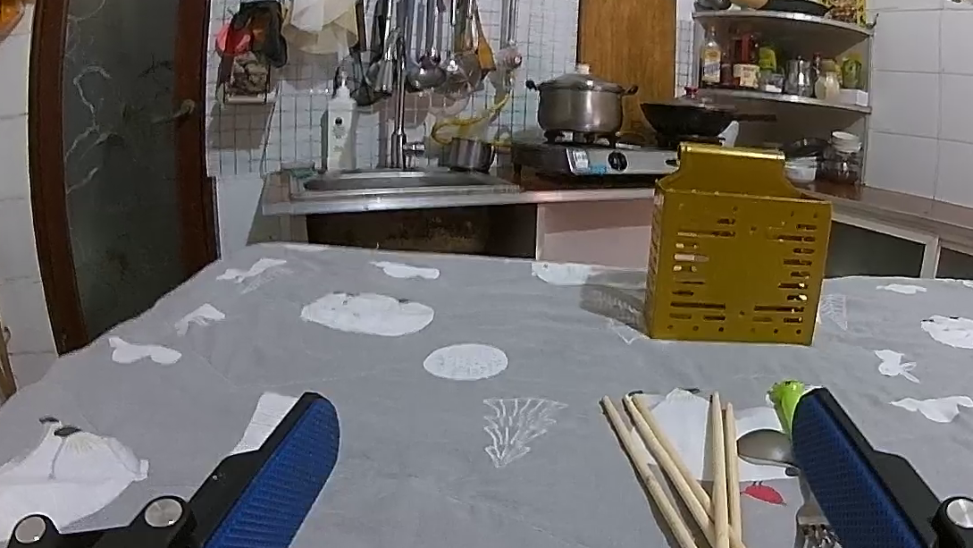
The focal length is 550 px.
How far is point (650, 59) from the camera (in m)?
1.998
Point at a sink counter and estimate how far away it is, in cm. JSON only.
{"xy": [403, 198], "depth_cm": 110.1}
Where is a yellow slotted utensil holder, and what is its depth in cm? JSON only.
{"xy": [733, 264], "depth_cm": 45.2}
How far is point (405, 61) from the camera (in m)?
1.508
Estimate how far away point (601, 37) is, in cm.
187.9
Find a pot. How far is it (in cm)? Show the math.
Position in the image: (580, 103)
Edges: (581, 133), (582, 69)
Apparent size = sqrt((582 - 581)^2 + (133 - 69)^2) = 64 px
Actual size ≈ 18.0 cm
Depth = focal length * actual size / apparent size = 550 * 18.0 / 64 = 154.7 cm
